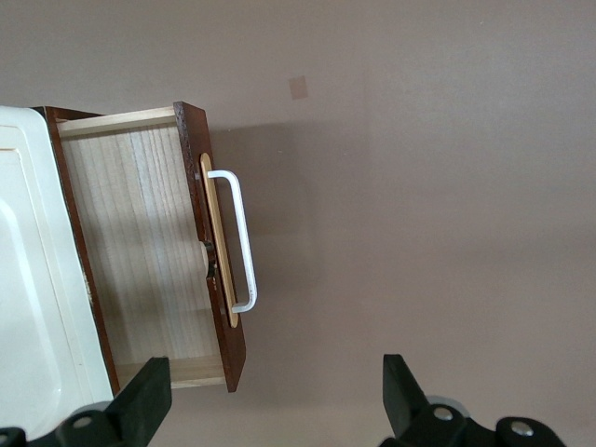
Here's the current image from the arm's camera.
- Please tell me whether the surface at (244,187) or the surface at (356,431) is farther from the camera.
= surface at (356,431)
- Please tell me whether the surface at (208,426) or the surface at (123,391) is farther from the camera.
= surface at (208,426)
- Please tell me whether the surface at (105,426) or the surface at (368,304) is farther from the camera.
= surface at (368,304)
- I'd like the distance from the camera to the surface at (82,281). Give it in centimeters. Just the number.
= 37.2
